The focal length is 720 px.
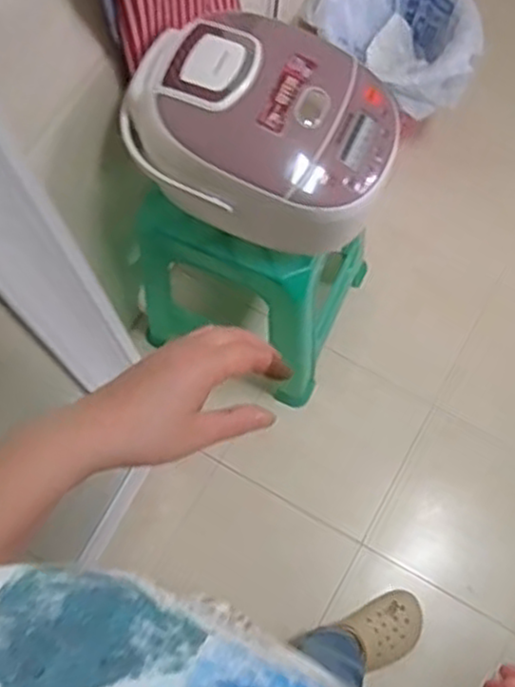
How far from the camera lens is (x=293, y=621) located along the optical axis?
1.298 m

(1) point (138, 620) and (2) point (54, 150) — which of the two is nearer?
(1) point (138, 620)

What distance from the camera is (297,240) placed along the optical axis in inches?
39.82

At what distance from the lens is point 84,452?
406 mm

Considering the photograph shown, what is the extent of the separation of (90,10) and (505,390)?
41.28 inches

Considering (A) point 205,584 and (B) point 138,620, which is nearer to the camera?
(B) point 138,620

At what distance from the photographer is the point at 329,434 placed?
4.761 feet

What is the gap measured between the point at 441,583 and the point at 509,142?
44.25 inches

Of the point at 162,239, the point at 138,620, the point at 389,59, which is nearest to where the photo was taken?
the point at 138,620

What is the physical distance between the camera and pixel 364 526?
1.377m

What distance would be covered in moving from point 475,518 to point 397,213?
736mm

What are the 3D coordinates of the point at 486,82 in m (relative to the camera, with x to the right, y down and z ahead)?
(0.607, -0.692, 1.919)

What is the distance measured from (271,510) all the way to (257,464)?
9.5 cm

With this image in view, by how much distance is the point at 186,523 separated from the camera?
1.372m

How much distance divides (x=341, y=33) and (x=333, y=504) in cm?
95.5

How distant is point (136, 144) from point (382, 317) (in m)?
0.752

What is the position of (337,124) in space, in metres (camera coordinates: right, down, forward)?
(0.098, -0.265, 0.881)

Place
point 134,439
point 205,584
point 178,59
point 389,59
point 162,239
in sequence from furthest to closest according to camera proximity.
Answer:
point 389,59, point 205,584, point 162,239, point 178,59, point 134,439

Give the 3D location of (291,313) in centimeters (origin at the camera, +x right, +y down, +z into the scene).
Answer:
(5.5, -4.8, 116.2)

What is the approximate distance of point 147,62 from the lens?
938 mm

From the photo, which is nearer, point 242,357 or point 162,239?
point 242,357

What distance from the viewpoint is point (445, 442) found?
1431 mm

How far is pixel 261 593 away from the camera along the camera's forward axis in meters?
1.327
